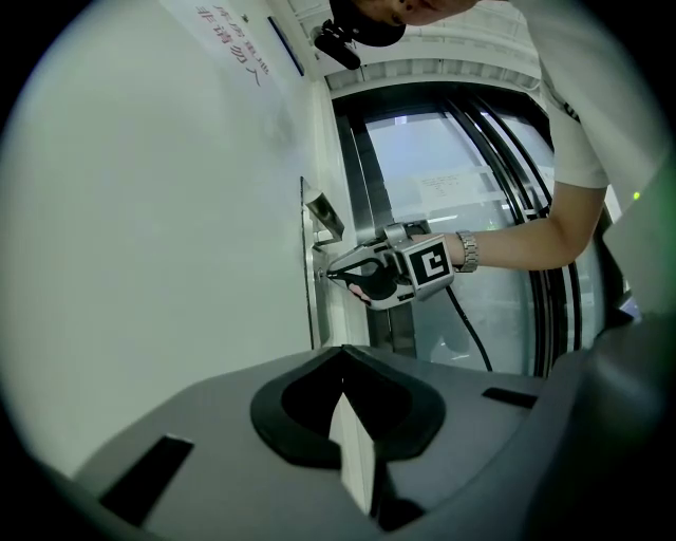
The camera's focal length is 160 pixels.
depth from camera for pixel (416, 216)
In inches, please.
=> 28.4
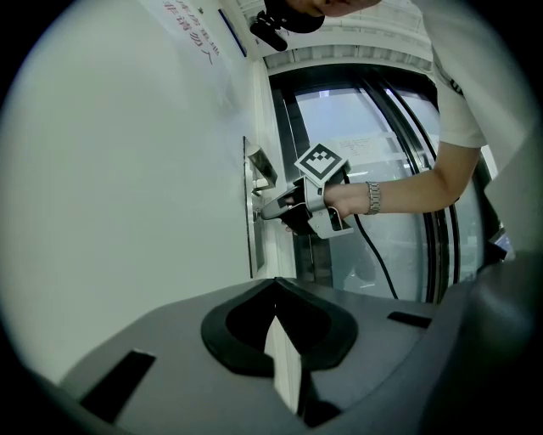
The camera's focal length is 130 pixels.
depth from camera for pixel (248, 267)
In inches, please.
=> 8.9
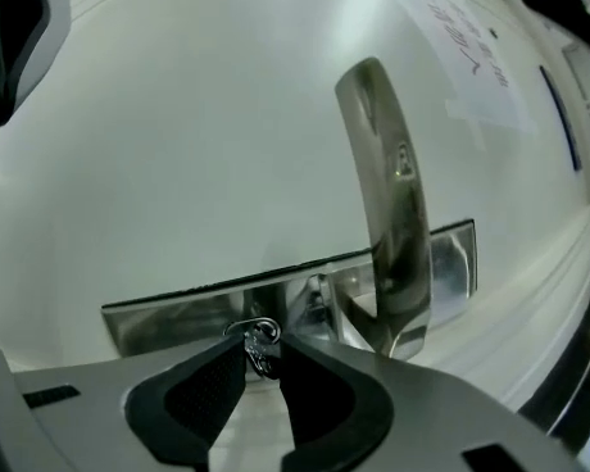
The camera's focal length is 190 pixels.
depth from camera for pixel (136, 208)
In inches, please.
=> 4.4
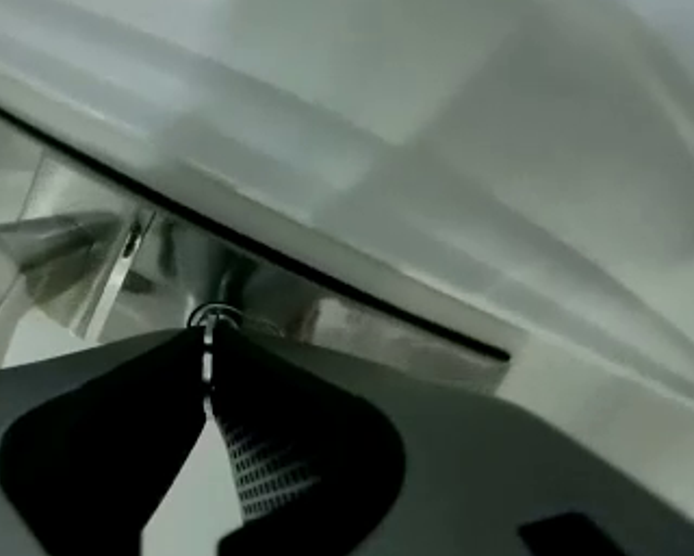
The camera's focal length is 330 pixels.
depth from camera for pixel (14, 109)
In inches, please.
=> 3.0
